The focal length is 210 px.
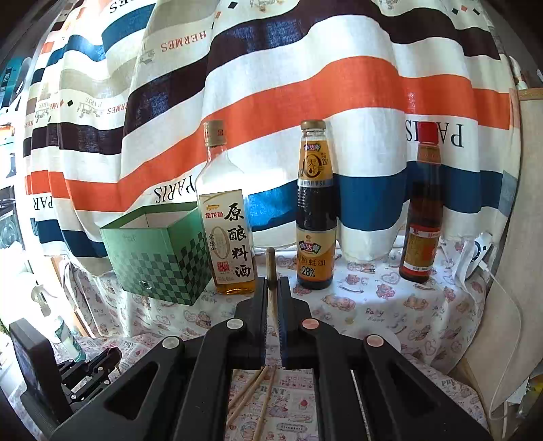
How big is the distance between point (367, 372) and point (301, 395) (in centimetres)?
29.9

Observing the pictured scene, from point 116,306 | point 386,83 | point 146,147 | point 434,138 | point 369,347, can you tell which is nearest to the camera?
point 369,347

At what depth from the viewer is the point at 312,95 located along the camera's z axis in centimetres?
23.9

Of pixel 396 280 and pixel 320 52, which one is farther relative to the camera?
pixel 396 280

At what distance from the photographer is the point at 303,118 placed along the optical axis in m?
0.26

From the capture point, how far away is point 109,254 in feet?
0.95

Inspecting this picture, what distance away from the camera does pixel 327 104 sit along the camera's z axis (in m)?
0.22

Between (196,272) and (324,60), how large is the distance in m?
0.35

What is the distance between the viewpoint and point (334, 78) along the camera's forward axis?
0.19 m

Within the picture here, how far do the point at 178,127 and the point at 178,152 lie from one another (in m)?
0.05

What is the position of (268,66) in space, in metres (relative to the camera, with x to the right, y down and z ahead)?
(-0.004, -0.224, 0.225)

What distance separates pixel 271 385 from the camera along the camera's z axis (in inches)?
10.96

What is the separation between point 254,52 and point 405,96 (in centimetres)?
23.1

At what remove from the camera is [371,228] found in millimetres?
228

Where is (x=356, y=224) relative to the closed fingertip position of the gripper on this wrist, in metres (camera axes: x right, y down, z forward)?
(0.102, -0.041, 0.108)

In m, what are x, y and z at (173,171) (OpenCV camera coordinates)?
(-0.184, -0.109, 0.352)

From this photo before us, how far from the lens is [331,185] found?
10.15 inches

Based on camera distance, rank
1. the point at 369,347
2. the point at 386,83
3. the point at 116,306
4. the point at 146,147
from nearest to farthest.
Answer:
1. the point at 369,347
2. the point at 386,83
3. the point at 146,147
4. the point at 116,306

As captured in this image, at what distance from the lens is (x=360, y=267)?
0.35 meters

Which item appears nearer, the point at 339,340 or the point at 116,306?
the point at 339,340

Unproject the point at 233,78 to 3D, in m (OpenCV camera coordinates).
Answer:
(-0.054, -0.211, 0.234)

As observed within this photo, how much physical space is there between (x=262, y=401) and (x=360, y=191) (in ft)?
1.12

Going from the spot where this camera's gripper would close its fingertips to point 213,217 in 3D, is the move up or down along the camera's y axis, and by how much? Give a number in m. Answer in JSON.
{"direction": "up", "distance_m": 0.051}

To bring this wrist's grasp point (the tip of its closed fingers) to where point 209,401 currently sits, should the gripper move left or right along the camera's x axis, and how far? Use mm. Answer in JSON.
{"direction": "left", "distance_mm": 18}

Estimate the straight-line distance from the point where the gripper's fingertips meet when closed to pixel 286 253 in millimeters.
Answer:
256

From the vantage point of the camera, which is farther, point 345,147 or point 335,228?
point 335,228

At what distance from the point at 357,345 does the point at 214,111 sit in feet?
1.03
